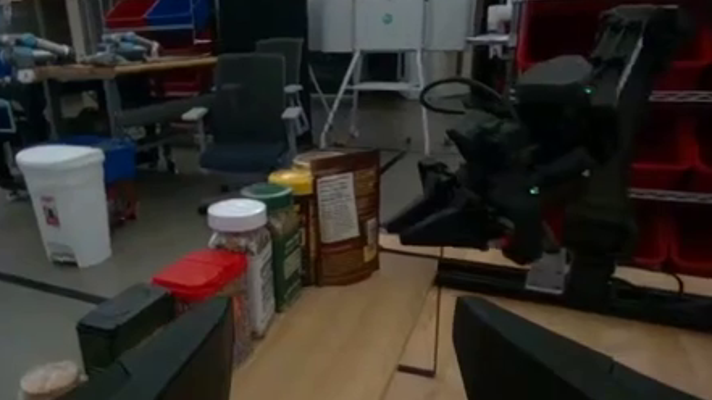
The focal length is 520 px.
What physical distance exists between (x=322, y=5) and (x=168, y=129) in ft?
7.284

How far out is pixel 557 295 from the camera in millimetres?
774

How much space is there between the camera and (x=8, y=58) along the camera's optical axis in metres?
3.393

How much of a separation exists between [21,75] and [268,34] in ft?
7.307

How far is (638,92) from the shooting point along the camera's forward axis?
624 millimetres

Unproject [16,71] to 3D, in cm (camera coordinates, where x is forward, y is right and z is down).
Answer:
(341.1, -234.0, -89.3)

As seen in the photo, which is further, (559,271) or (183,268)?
(559,271)

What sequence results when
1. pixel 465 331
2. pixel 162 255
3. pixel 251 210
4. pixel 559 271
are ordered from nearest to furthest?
pixel 465 331 → pixel 251 210 → pixel 559 271 → pixel 162 255

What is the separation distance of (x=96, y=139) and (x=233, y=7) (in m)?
2.234

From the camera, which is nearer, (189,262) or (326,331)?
(189,262)

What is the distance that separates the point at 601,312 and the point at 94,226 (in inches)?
102.66

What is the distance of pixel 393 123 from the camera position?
5.701 metres

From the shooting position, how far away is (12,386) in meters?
1.714

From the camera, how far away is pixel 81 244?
265.8 cm

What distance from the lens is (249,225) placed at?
382 millimetres

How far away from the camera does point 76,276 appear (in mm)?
2563

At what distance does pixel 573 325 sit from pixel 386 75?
200.62 inches

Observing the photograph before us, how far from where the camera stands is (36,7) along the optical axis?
5483 millimetres

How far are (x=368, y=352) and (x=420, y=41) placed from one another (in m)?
5.181

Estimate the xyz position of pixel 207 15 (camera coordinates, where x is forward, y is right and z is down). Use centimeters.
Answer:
(508.1, -146.0, -180.6)

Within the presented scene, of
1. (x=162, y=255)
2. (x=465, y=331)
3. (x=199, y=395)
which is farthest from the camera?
(x=162, y=255)

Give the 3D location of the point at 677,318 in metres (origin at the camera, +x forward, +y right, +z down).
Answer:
(0.722, 0.418, 0.157)

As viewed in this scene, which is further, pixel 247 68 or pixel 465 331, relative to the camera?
pixel 247 68
